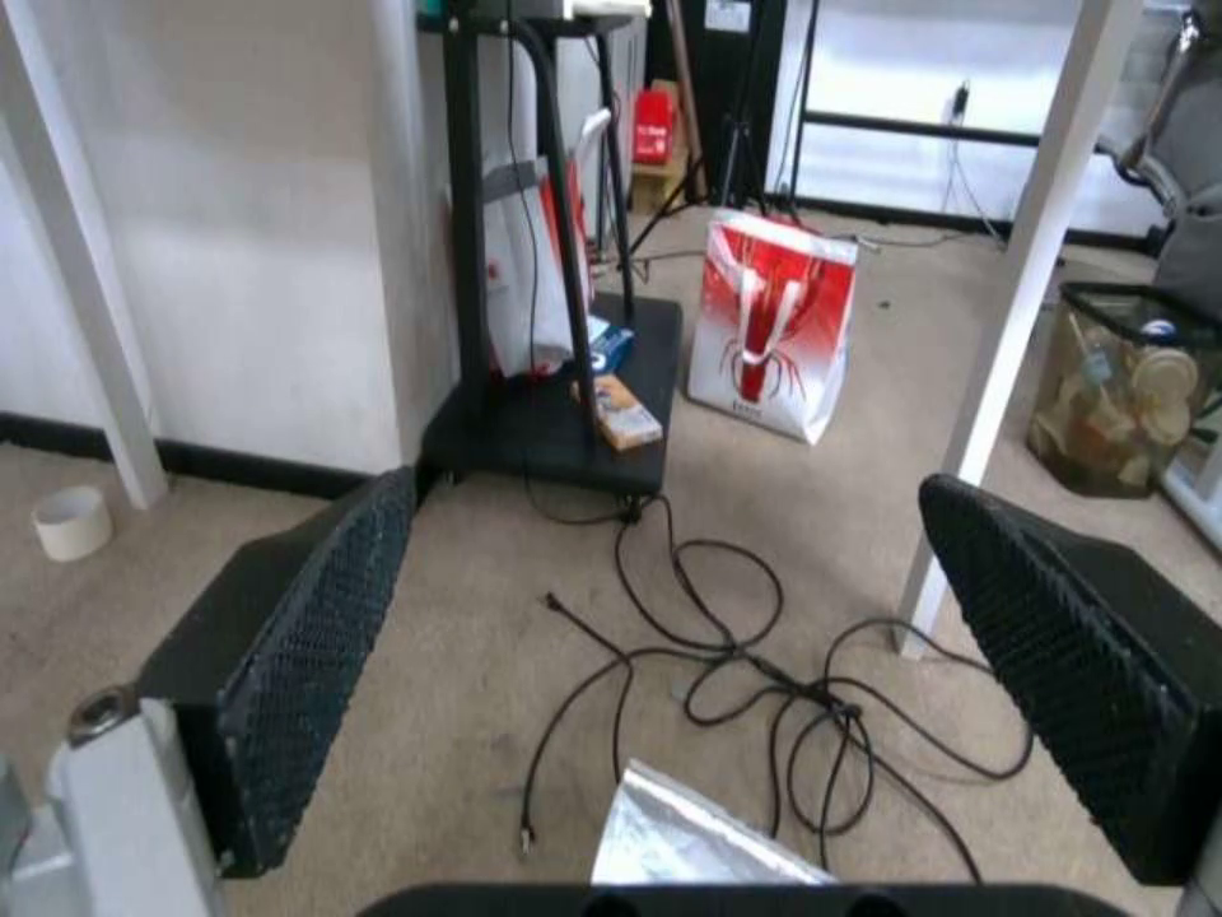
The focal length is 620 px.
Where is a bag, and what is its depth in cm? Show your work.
Position in the image: (770, 354)
Edges: (699, 317), (847, 337)
Span in pixels = √((847 − 699)² + (337 − 317)²) = 149 px
True span ≈ 29.7 cm
Distance from the camera = focal length × true span ÷ span in pixels = 620 × 29.7 ÷ 149 = 123.6 cm
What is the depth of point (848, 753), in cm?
75.0
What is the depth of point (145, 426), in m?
0.986
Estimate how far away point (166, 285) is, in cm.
94.0
